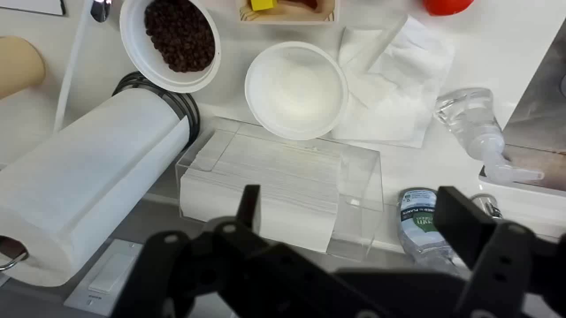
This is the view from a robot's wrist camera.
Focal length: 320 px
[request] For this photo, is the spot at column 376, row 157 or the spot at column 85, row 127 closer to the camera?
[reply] the spot at column 85, row 127
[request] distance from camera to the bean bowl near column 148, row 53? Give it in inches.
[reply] about 20.2 in
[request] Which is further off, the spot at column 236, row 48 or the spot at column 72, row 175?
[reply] the spot at column 236, row 48
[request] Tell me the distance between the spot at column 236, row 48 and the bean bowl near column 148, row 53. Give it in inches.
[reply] about 5.5 in
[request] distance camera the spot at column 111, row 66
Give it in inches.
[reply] about 22.6 in
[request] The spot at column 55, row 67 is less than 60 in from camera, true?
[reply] yes
